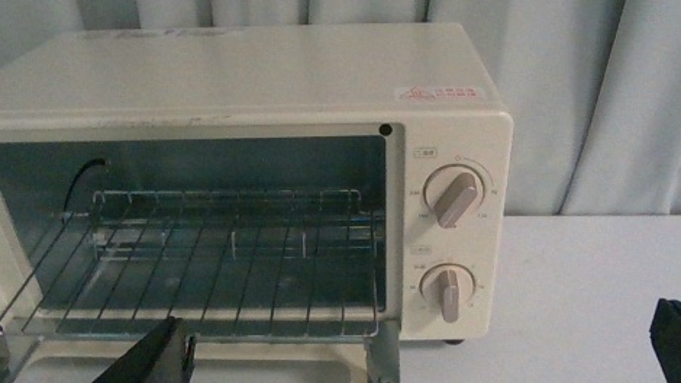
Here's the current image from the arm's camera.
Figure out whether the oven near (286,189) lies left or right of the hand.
Left.
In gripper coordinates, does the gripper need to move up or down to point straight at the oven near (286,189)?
Down.
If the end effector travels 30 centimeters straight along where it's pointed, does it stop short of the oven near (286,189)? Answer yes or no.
Yes.
